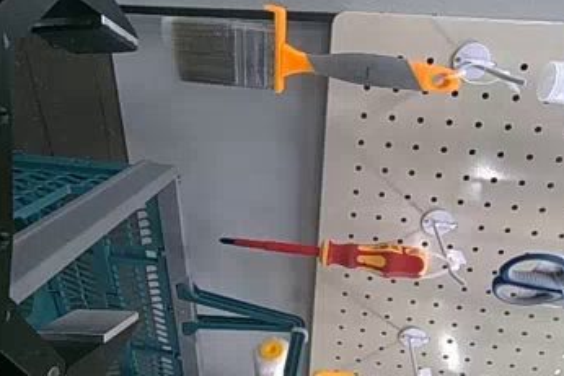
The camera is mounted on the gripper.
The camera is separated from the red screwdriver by 0.32 m.
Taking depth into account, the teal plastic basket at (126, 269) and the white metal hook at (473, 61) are 0.38 m apart.
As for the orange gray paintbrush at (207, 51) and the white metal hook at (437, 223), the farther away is the white metal hook.
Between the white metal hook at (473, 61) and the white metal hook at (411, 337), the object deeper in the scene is the white metal hook at (411, 337).
